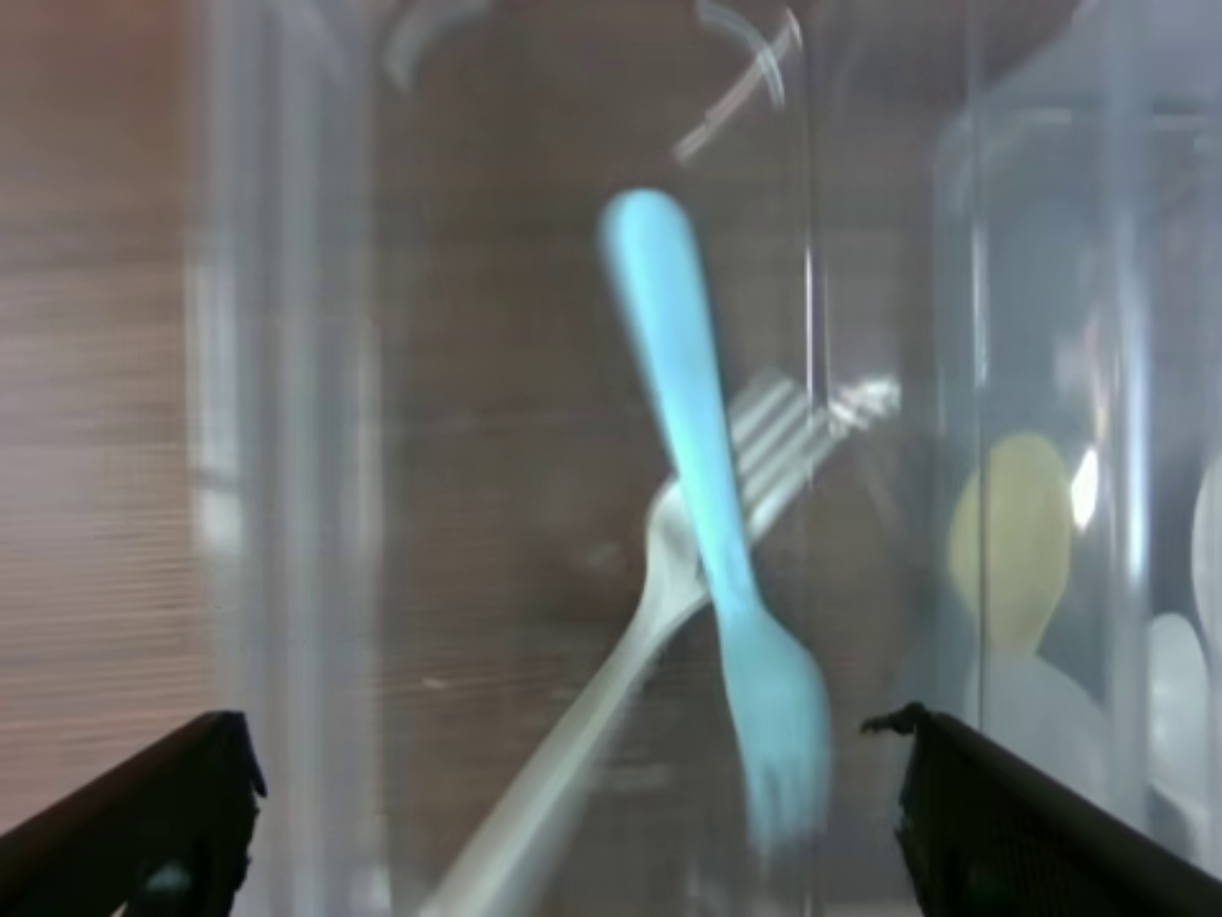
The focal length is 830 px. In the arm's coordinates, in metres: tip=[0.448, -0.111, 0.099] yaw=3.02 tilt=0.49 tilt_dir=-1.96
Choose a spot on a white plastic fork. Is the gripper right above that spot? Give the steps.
White plastic fork: pixel (782, 434)
Going straight down, the gripper lands at: (519, 604)
Offset right in the image: about 0.066 m
Offset up in the image: about 0.042 m
Image right, in the arm's axes = (cos(yaw), sin(yaw)) = (cos(3.02), sin(3.02)) = (-0.993, 0.121)
Image up, in the arm's axes = (-sin(yaw), cos(yaw)) = (-0.121, -0.993)
Move = offset right * image right + offset up * image up = 0.066 * (-0.993, 0.121) + 0.042 * (-0.121, -0.993) = (-0.071, -0.034) m
Target = tip + move = (0.448, -0.111) + (-0.071, -0.034) = (0.377, -0.145) m
Length of the move = sqrt((-0.071)^2 + (-0.034)^2) = 0.079 m
Lined up (within 0.02 m)? 0.079 >= 0.02, so no
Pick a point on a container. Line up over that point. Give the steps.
Container: pixel (994, 243)
Going straight down, the gripper lands at: (519, 604)
Offset right in the image: about 0.123 m
Offset up in the image: about 0.093 m
Image right, in the arm's axes = (cos(yaw), sin(yaw)) = (cos(3.02), sin(3.02)) = (-0.993, 0.121)
Image up, in the arm's axes = (-sin(yaw), cos(yaw)) = (-0.121, -0.993)
Move = offset right * image right + offset up * image up = 0.123 * (-0.993, 0.121) + 0.093 * (-0.121, -0.993) = (-0.133, -0.077) m
Target = tip + move = (0.448, -0.111) + (-0.133, -0.077) = (0.315, -0.188) m
Length of the move = sqrt((-0.133)^2 + (-0.077)^2) = 0.154 m
Lined up before the move (within 0.02 m)? 0.154 >= 0.02, so no
